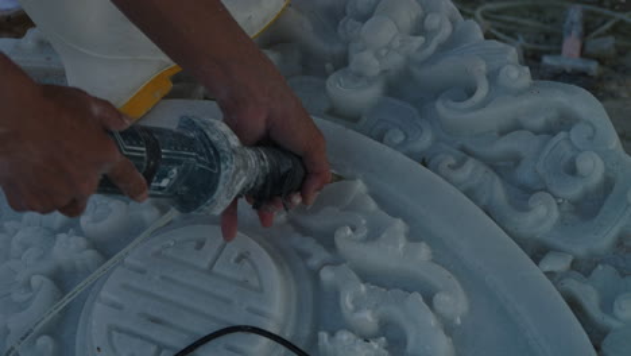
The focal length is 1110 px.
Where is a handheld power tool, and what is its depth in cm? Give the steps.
Position in the image: (205, 165)
Edges: (122, 151), (302, 178)
Size in the image = √((302 - 122)² + (178 - 151)²) = 182 px
Actual size ≈ 17.0 cm
Depth = focal length · actual size / size in the image = 1110 · 17.0 / 182 = 103.7 cm
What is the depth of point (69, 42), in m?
1.250
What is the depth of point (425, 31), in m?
1.314
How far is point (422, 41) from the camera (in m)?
1.286
